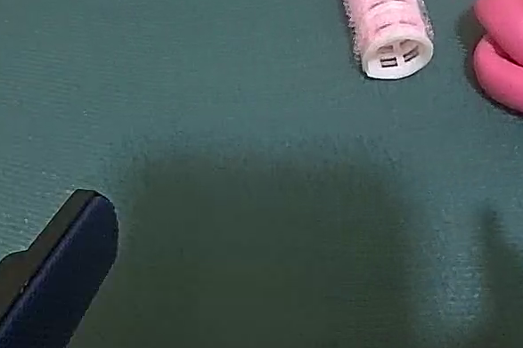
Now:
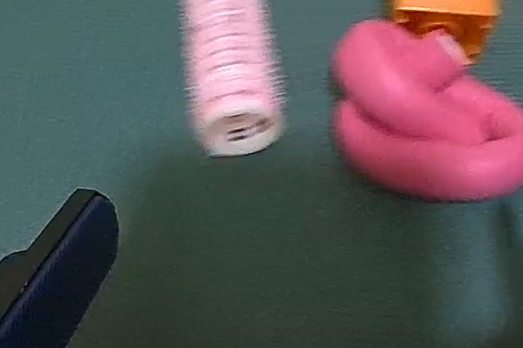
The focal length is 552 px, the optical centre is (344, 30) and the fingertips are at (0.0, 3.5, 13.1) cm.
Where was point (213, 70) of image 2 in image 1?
[376, 6]
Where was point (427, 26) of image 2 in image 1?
out of view
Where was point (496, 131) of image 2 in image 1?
out of view
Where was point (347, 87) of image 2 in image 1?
[485, 28]
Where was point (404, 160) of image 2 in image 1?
out of view
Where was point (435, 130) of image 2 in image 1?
out of view
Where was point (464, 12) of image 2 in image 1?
out of view
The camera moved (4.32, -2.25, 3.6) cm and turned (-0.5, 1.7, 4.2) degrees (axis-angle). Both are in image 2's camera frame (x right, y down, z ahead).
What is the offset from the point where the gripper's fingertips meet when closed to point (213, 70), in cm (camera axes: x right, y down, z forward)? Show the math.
Match in image 1: (376, 6)
Lens distortion: small
With the camera's turn undone = (376, 6) rotated by (0.5, -1.7, -4.2) degrees = (358, 0)
Parallax in x = 358 − 213 = 145 px
Pixels from centre = 358 − 344 = 14 px
Depth = (focal length × move right − pixels from centre × move ahead) / parallax = (552 × 4.32 − 14 × 3.6) / 145 = (2384.64 − 50.4) / 145 = 2334.24 / 145 = 16.1 cm
Right of the camera = (x − centre x) × depth / focal length = (213 − 344) × 16.1 / 552 = -3.8 cm
Down from the camera = (y − centre y) × depth / focal length = (70 − 30) × 16.1 / 552 = 1.2 cm
Offset = (right, down, depth) − fingertips = (-3.8, 1.2, 16.1) − (0.0, 3.5, 13.1) = (-3.8, -2.3, 3.0) cm
If I closed now, would that point be between the fingertips? no
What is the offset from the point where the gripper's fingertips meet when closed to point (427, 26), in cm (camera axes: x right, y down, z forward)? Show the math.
Match in image 1: out of view, so can't triangulate
Estimated depth ≈ 17.3 cm
Right of the camera = (x − centre x) × depth / focal length = (427 − 344) × 17.3 / 552 = 2.6 cm
Down from the camera = (y − centre y) × depth / focal length = (26 − 30) × 17.3 / 552 = -0.1 cm
Offset = (right, down, depth) − fingertips = (2.6, -0.1, 17.3) − (0.0, 3.5, 13.1) = (2.6, -3.6, 4.2) cm
If I closed now, would that point be between the fingertips? no
